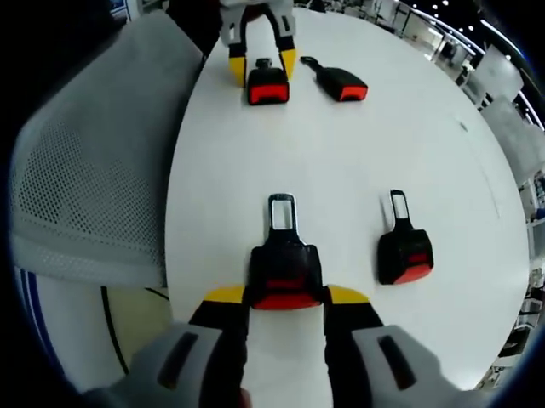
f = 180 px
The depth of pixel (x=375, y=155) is 17.2 centimeters.
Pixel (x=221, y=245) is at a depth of 13.8 centimeters.
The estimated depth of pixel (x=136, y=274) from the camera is 11.4 centimeters.
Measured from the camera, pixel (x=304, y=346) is 11.0 centimeters away.
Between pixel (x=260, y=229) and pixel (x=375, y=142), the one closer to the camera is pixel (x=260, y=229).
